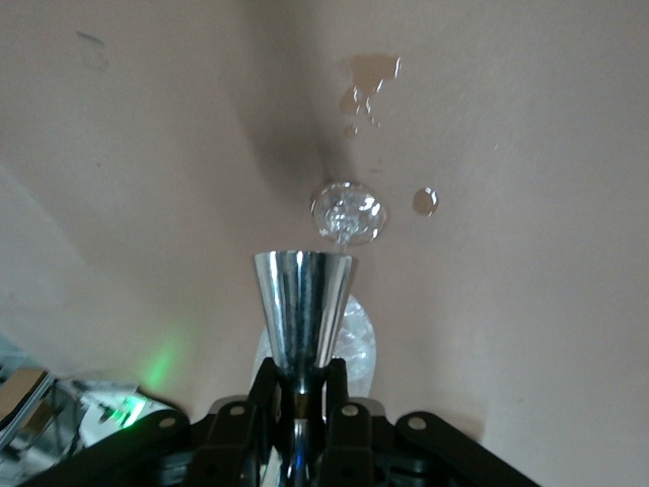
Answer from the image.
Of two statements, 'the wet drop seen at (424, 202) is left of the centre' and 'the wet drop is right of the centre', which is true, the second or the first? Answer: the second
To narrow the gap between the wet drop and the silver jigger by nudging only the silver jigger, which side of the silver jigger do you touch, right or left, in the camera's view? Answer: left
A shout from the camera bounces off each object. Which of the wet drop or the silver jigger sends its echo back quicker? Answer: the silver jigger
